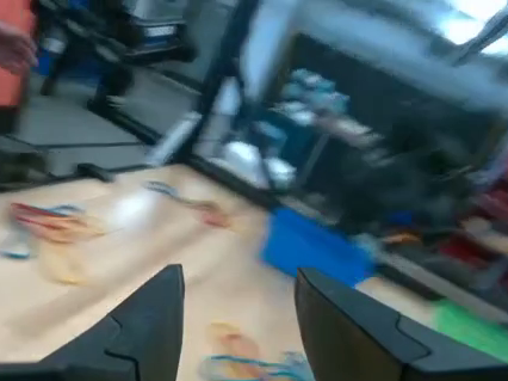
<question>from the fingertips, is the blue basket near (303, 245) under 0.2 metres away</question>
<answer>no</answer>
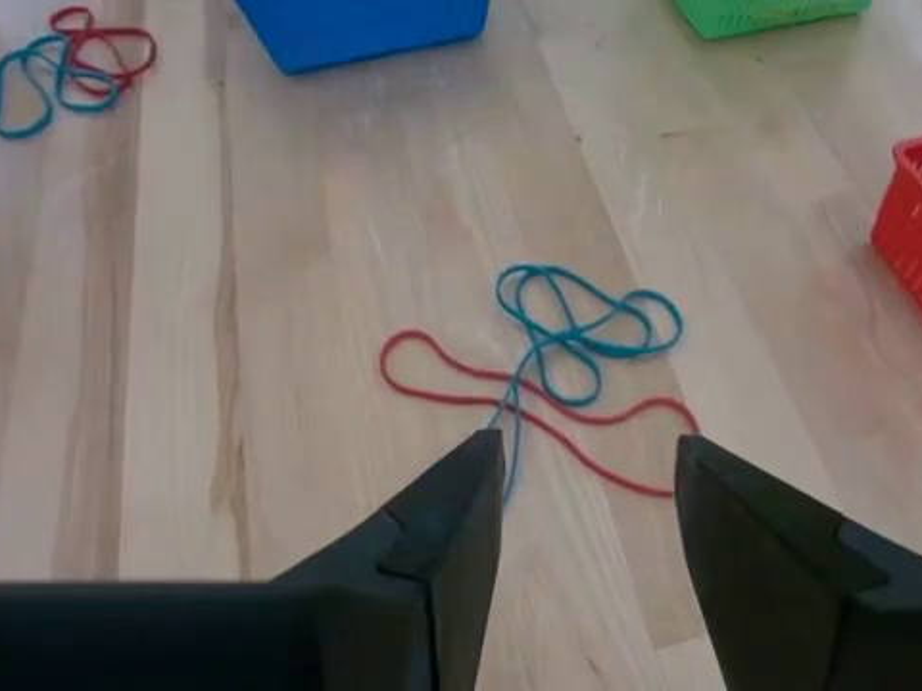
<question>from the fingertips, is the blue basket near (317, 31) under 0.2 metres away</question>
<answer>no</answer>
